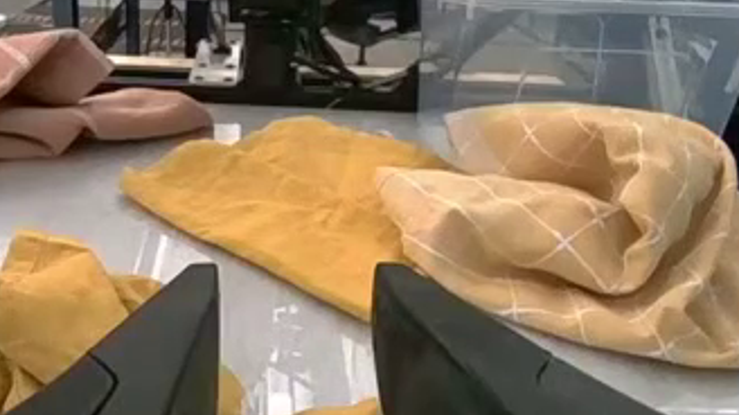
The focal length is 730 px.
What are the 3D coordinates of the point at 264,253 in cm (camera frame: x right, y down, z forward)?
(-6.6, 2.9, 45.0)

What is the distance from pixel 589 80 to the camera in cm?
60.1

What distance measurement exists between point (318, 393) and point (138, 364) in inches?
11.62

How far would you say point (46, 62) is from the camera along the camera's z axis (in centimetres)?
54.8

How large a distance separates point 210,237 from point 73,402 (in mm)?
407

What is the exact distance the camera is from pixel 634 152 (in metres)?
0.45

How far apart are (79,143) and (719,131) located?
51.9 centimetres

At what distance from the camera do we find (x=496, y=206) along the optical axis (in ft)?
1.48

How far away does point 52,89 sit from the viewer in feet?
1.84

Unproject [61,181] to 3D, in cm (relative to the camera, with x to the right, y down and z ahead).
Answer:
(-23.4, -1.9, 52.7)

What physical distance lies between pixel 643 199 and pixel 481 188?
9.1 centimetres

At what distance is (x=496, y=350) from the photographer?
0.264 ft

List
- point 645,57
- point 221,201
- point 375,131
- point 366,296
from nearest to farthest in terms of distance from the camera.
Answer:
1. point 366,296
2. point 221,201
3. point 645,57
4. point 375,131

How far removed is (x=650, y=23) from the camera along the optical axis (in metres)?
0.58

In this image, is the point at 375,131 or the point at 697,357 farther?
the point at 375,131

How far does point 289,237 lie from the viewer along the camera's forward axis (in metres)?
0.48

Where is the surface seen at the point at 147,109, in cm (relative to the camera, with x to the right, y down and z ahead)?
(-19.2, -8.5, 60.9)

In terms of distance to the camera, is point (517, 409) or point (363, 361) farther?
point (363, 361)

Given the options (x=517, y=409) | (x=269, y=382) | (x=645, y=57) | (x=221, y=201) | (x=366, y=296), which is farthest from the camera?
(x=645, y=57)

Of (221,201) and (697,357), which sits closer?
(697,357)

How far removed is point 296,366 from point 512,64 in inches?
12.70

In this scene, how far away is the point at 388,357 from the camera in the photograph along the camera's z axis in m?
0.10

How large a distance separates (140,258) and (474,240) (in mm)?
202
